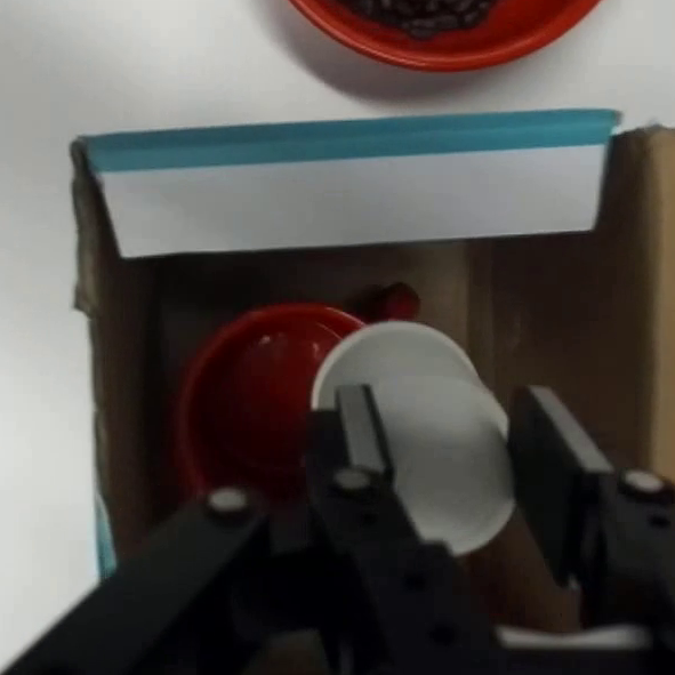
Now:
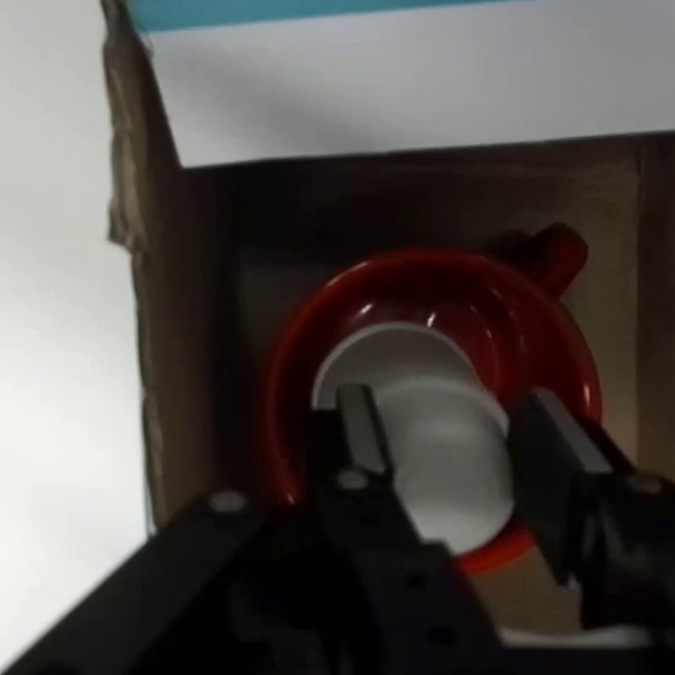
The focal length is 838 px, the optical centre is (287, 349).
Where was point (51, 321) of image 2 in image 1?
[10, 350]
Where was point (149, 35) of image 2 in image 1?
[101, 174]
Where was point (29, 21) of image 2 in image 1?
out of view
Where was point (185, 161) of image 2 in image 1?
[124, 253]
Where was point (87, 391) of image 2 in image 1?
[39, 406]
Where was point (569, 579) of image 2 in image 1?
on the gripper
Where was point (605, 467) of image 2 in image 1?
on the gripper
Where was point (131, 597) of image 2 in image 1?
on the gripper
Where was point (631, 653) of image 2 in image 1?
on the gripper
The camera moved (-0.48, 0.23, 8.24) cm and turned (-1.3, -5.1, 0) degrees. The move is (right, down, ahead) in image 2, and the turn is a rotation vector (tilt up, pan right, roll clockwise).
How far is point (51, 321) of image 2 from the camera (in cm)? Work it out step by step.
In image 1: (10, 350)
Lens distortion: small
Without the rotation = (10, 350) rotated by (1.3, 5.1, 0) degrees = (91, 331)
Shift in x = 91 − 51 = 40 px
Pixels from centre = 91 − 287 = -196 px
Depth = (focal length × move right − pixels from centre × move ahead) ÷ shift = (838 × (-0.48) − (-196) × 8.24) ÷ 40 = (-402.24 − (-1615.04)) ÷ 40 = 1212.8 ÷ 40 = 30.3 cm
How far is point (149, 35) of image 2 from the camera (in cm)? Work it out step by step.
In image 1: (101, 174)
Lens distortion: small
Without the rotation = (101, 174) rotated by (1.3, 5.1, 0) degrees = (177, 157)
Shift in y = 157 − 35 = 122 px
Pixels from centre = 157 − 349 = -192 px
Depth = (focal length × move down − pixels from centre × move ahead) ÷ shift = (838 × 0.23 − (-192) × 8.24) ÷ 122 = (192.74 − (-1582.08)) ÷ 122 = 1774.82 ÷ 122 = 14.5 cm
